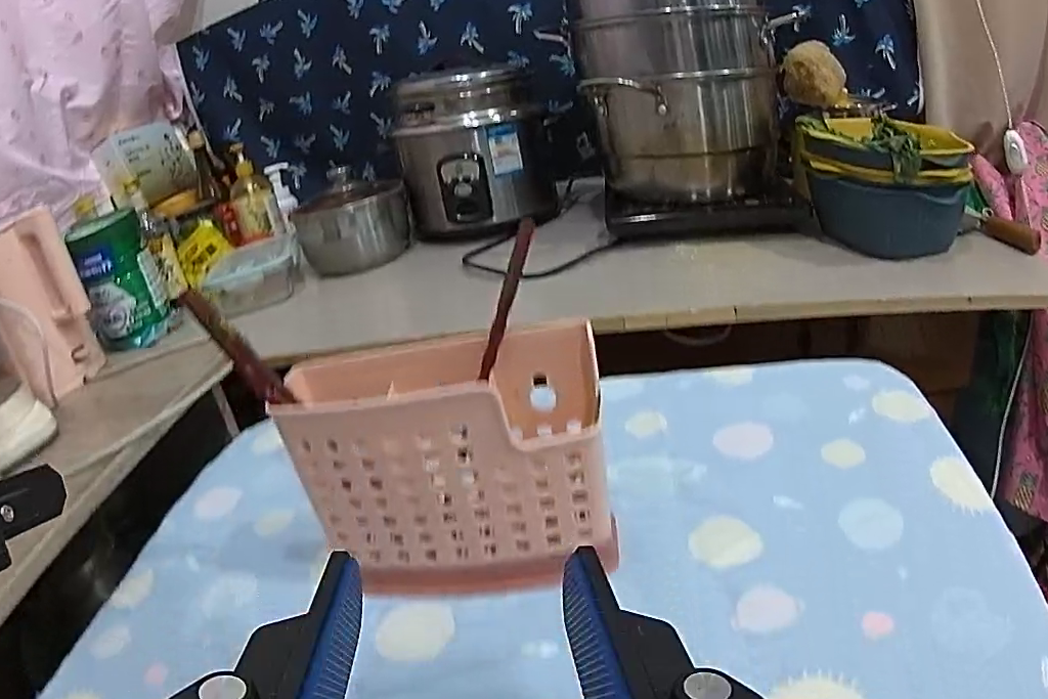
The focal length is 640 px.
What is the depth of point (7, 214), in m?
0.770
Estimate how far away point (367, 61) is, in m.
1.081
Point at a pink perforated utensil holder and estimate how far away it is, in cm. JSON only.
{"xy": [459, 474], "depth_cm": 35.4}
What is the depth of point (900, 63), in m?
0.751
